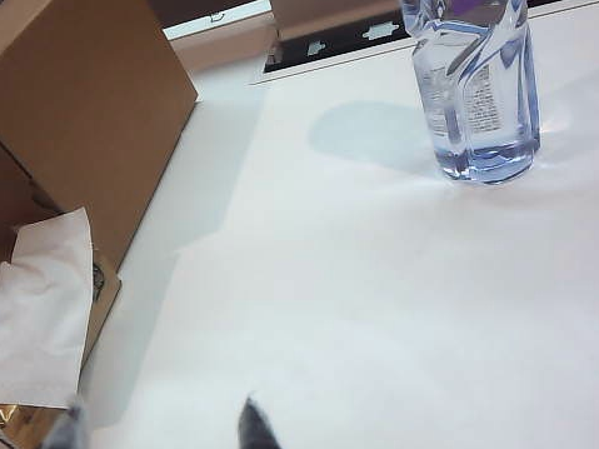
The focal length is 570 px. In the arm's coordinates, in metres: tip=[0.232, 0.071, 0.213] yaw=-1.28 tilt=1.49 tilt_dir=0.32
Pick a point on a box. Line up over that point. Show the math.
Box: pixel (50, 129)
Spot straight below the gripper: below the picture
Offset right in the picture ≈ -0.148 m
Offset up in the picture ≈ 0.281 m
Picture right, in the arm's axes = (cos(yaw), sin(yaw)) = (cos(-1.28), sin(-1.28)) = (0.287, -0.958)
Picture up, in the arm's axes = (-sin(yaw), cos(yaw)) = (0.958, 0.287)
Move = offset right · picture right + offset up · picture up = -0.148 · (0.287, -0.958) + 0.281 · (0.958, 0.287) = (0.227, 0.222) m
Goal = tip + move = (0.232, 0.071) + (0.227, 0.222) = (0.459, 0.293) m
Distance to move = √(0.227² + 0.222²) = 0.318 m
Lined up before the move (within 0.02 m)? 0.318 ≥ 0.02, so no
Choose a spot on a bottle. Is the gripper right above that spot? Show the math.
Bottle: pixel (464, 41)
Spot straight below the gripper: below the picture
Offset right in the picture ≈ 0.110 m
Offset up in the picture ≈ 0.232 m
Picture right, in the arm's axes = (cos(yaw), sin(yaw)) = (cos(-1.28), sin(-1.28)) = (0.287, -0.958)
Picture up, in the arm's axes = (-sin(yaw), cos(yaw)) = (0.958, 0.287)
Move = offset right · picture right + offset up · picture up = 0.110 · (0.287, -0.958) + 0.232 · (0.958, 0.287) = (0.254, -0.039) m
Goal = tip + move = (0.232, 0.071) + (0.254, -0.039) = (0.486, 0.032) m
Distance to move = √(0.254² + (-0.039)²) = 0.257 m
Lined up (within 0.02 m)? 0.257 ≥ 0.02, so no
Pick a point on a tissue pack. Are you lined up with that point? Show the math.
Tissue pack: pixel (1, 354)
Spot straight below the gripper: below the picture
Offset right in the picture ≈ -0.188 m
Offset up in the picture ≈ 0.156 m
Picture right, in the arm's axes = (cos(yaw), sin(yaw)) = (cos(-1.28), sin(-1.28)) = (0.287, -0.958)
Picture up, in the arm's axes = (-sin(yaw), cos(yaw)) = (0.958, 0.287)
Move = offset right · picture right + offset up · picture up = -0.188 · (0.287, -0.958) + 0.156 · (0.958, 0.287) = (0.095, 0.225) m
Goal = tip + move = (0.232, 0.071) + (0.095, 0.225) = (0.327, 0.296) m
Distance to move = √(0.095² + 0.225²) = 0.244 m
Lined up (within 0.02 m)? 0.244 ≥ 0.02, so no
